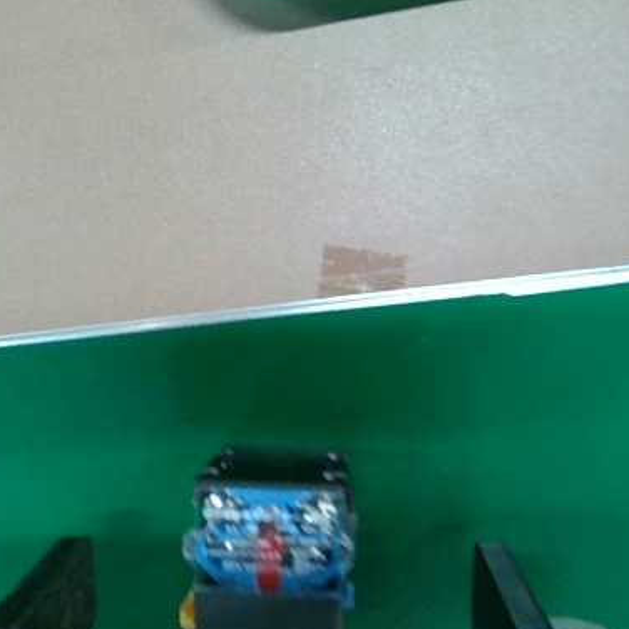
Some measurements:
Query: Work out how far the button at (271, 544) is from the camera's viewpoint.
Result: 137 mm
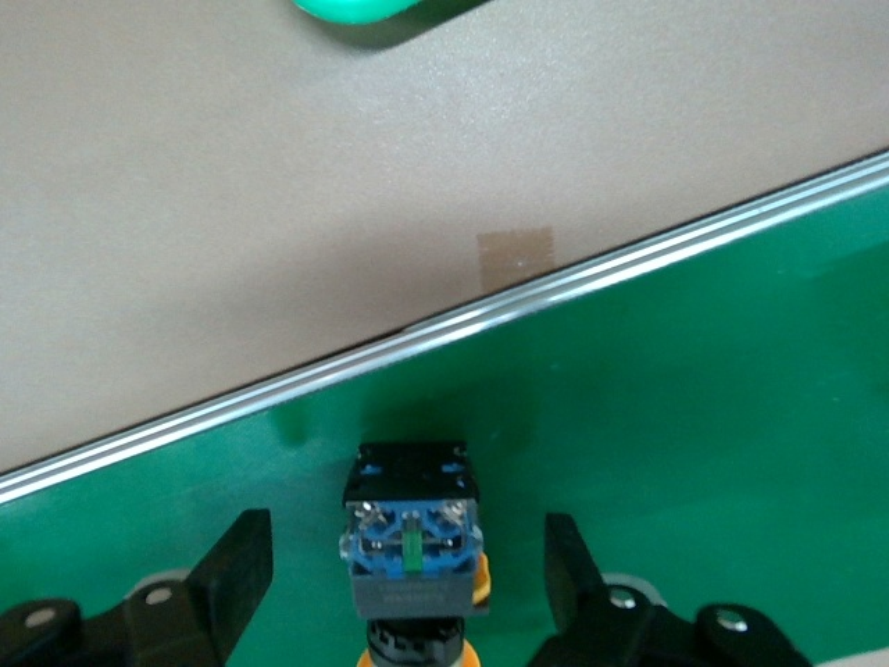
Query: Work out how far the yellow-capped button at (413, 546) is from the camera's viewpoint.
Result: 132 mm
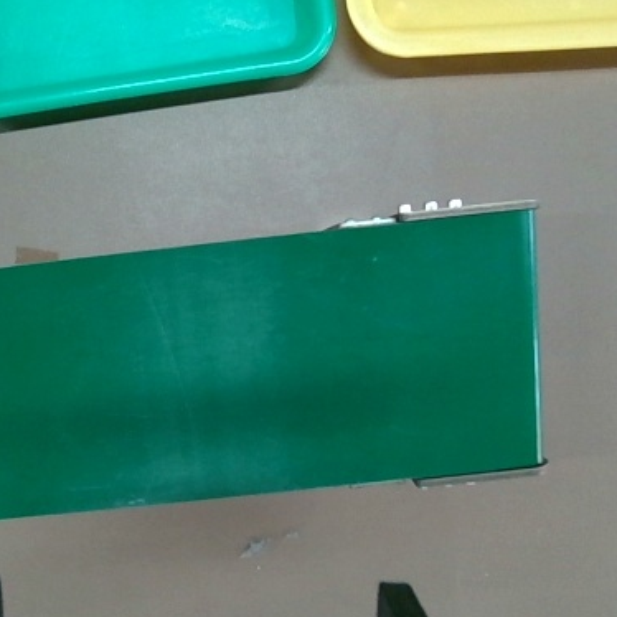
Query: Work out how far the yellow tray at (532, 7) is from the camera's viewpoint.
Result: 397 mm
